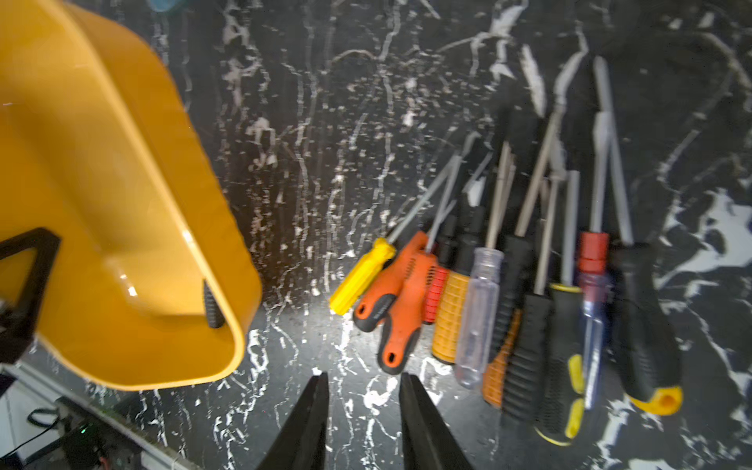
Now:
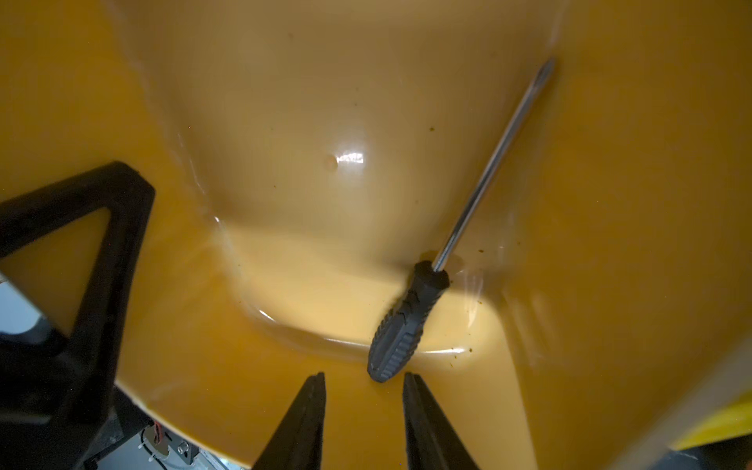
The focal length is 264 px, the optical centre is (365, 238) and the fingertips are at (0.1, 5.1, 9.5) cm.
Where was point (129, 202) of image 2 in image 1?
[47, 244]
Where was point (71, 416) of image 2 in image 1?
[14, 334]
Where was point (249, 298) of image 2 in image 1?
[136, 301]
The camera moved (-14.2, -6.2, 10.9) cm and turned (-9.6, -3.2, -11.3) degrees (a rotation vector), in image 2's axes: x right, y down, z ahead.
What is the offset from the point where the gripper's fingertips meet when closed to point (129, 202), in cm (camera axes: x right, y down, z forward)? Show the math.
In image 1: (47, 244)
Lens distortion: small
Corrected for the turn = (47, 244) rotated by (9.6, 3.2, 11.3) degrees = (81, 141)
Disparity in y = 141 - 202 = -61 px
Pixels from centre = 141 - 238 = -97 px
Depth = (focal length × move down - pixels from centre × move ahead) / disparity = (264 × (-6.2) - (-97) × 10.9) / (-61) = (-1636.8 - (-1057.3)) / (-61) = -579.5 / (-61) = 9.5 cm
Right of the camera = (x - centre x) × depth / focal length = (129 - 365) × 9.5 / 264 = -8.5 cm
Down from the camera = (y - centre y) × depth / focal length = (202 - 238) × 9.5 / 264 = -1.3 cm
Offset = (right, down, depth) - fingertips = (-8.5, -1.3, 9.5) - (0.1, 5.1, 9.5) = (-8.6, -6.4, 0.0) cm
Between the fingers? no
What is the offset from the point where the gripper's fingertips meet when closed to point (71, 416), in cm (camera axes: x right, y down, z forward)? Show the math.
In image 1: (14, 334)
Lens distortion: small
Corrected for the turn = (14, 334) rotated by (9.6, 3.2, 11.3) degrees = (53, 220)
Disparity in y = 220 - 416 = -196 px
Pixels from centre = 220 - 238 = -18 px
Depth = (focal length × move down - pixels from centre × move ahead) / disparity = (264 × (-6.2) - (-18) × 10.9) / (-196) = (-1636.8 - (-196.2)) / (-196) = -1440.6 / (-196) = 7.3 cm
Right of the camera ≈ -8.1 cm
Down from the camera ≈ 4.6 cm
Offset = (right, down, depth) - fingertips = (-8.1, 4.6, 7.3) - (0.1, 5.1, 9.5) = (-8.2, -0.5, -2.2) cm
Between the fingers? no
